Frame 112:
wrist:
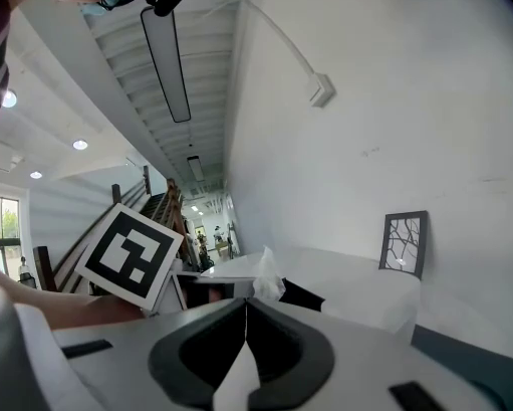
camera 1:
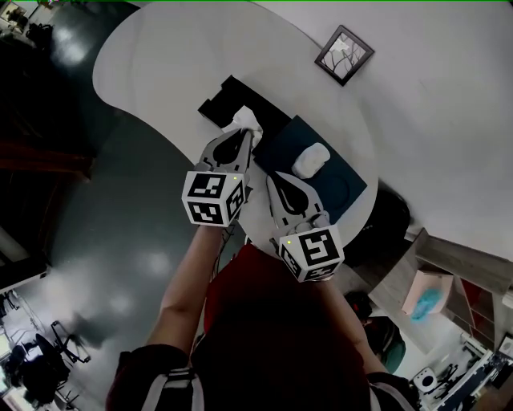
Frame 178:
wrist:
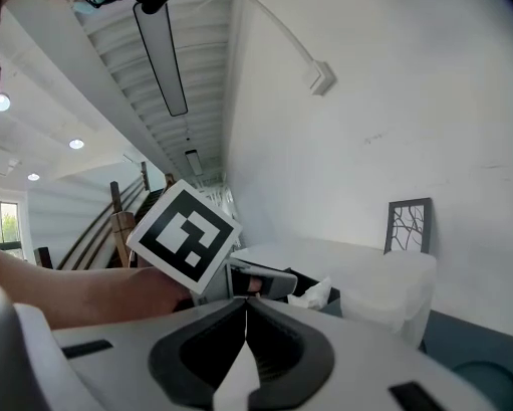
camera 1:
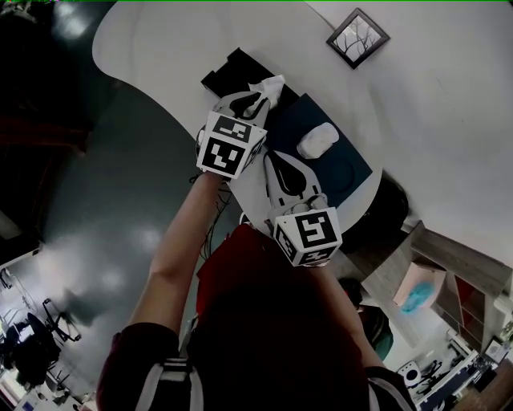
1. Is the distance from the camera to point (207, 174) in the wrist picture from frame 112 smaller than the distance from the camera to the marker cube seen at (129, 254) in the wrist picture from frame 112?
no
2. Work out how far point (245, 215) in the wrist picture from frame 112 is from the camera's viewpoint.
2.21 m
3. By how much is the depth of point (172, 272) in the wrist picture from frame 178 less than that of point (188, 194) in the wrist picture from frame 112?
3.41 m
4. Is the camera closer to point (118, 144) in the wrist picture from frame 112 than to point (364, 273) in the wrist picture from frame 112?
no
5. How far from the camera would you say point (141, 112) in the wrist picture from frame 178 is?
1.44 m
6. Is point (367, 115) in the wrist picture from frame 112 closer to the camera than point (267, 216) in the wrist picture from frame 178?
yes
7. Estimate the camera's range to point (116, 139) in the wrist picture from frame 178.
2.55 m
